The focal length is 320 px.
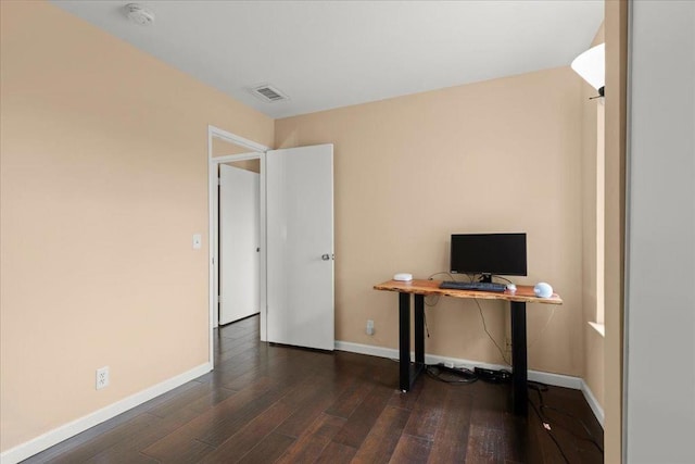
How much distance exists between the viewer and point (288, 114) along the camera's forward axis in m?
3.76

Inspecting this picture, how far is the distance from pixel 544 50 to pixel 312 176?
7.55ft

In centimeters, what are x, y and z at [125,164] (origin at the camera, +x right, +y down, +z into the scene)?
(-160, -49, 232)

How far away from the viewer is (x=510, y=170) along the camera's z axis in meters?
2.82

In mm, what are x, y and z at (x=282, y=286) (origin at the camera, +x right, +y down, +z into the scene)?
(-738, 620, 3666)

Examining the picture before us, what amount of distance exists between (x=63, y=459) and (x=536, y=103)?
4.09m

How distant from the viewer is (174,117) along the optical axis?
8.78 feet

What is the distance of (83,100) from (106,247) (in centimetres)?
97

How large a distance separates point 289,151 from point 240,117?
23.8 inches

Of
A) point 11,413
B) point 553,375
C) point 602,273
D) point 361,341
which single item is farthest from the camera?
point 361,341

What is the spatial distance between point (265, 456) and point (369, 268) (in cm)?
193

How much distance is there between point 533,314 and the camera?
9.00 ft

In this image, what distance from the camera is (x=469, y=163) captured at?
2.97 m

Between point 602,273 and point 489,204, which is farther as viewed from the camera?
point 489,204

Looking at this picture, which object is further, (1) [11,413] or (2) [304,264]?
(2) [304,264]

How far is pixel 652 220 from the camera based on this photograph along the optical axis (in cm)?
64

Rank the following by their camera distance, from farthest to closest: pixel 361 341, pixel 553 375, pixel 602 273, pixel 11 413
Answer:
1. pixel 361 341
2. pixel 553 375
3. pixel 602 273
4. pixel 11 413

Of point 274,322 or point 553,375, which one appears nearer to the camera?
point 553,375

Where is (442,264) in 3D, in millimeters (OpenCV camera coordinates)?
(905, 310, 3055)

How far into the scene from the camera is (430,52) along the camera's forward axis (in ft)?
8.05

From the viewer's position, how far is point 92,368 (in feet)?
6.97

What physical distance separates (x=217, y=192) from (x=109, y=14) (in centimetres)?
255

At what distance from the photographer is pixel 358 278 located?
3.43 metres
